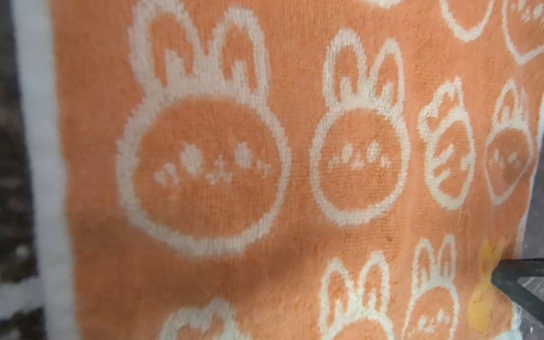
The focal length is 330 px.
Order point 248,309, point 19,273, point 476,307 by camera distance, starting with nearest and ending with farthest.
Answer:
1. point 19,273
2. point 248,309
3. point 476,307

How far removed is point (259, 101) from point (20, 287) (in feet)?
0.249

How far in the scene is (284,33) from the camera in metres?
0.105

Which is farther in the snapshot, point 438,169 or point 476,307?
point 476,307

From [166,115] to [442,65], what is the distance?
0.391 feet

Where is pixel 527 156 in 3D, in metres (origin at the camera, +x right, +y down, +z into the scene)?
(0.163, -0.008, 0.200)

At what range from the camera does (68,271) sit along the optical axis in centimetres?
8.8

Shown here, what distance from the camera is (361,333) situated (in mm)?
143

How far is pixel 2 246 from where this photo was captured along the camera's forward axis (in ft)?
0.268

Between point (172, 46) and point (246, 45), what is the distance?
21 mm

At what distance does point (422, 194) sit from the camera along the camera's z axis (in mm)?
150

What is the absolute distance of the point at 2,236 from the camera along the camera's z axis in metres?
0.081

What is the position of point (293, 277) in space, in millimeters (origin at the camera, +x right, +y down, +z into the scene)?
(8, 37, 120)

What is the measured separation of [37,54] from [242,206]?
6.1 cm

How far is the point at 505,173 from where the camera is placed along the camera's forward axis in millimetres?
187

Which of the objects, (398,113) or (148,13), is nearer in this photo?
(148,13)

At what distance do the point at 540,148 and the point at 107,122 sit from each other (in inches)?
10.04

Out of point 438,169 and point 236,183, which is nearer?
point 236,183

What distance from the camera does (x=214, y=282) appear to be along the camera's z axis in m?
0.105

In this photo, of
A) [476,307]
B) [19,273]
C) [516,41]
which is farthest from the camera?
[476,307]

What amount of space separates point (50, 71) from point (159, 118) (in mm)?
25

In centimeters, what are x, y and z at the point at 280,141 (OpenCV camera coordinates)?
(0.3, -0.8, 10.9)

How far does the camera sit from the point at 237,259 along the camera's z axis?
0.354ft
